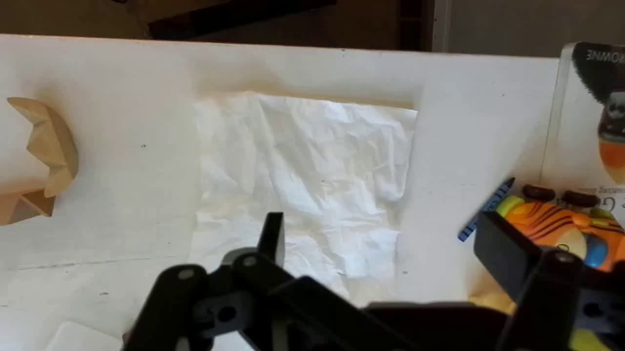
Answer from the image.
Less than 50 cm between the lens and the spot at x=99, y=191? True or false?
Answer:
true
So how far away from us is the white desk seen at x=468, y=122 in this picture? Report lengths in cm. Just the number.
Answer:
34.9
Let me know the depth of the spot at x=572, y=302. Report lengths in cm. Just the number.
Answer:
8.8
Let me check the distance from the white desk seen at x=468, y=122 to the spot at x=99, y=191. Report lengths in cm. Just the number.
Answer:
33.8
